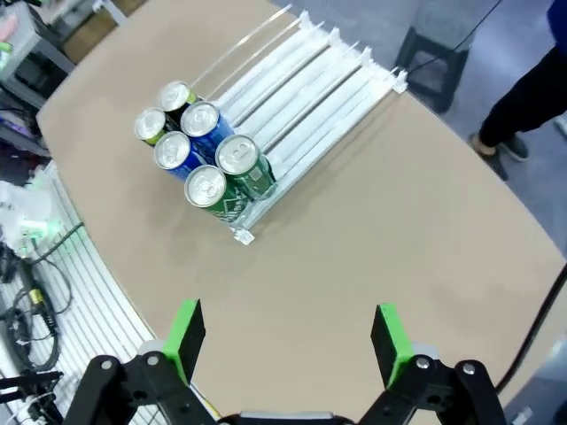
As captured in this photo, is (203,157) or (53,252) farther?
(53,252)

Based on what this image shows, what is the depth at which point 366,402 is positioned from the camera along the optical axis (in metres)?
0.421

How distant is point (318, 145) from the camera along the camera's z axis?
1.635 feet

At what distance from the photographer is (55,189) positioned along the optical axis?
757 mm

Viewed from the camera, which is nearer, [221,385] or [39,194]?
[221,385]

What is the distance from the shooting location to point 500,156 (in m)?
1.285

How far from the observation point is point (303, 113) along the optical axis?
1.685 ft

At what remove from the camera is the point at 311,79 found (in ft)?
1.718

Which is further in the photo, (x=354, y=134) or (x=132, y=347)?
(x=132, y=347)

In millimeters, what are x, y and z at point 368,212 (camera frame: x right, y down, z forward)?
(129, -14, 471)

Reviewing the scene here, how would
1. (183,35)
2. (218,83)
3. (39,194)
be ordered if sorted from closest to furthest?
(218,83) < (183,35) < (39,194)

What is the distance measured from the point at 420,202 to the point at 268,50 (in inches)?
15.45

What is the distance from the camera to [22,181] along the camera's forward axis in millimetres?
1701

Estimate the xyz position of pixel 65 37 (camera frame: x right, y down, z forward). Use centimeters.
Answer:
(-133.5, -112.8, 140.5)

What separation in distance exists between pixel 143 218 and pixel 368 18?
1.673 metres

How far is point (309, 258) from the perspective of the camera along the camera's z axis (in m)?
0.475

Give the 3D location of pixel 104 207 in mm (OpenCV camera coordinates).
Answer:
(-342, -26, 558)

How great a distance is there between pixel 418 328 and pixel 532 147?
145.9 centimetres

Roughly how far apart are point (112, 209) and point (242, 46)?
0.404 m

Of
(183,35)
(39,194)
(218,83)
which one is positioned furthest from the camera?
(39,194)

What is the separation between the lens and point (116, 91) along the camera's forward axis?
0.611 metres

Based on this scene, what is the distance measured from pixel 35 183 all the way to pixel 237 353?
31.56 inches

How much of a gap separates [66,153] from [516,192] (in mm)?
1731
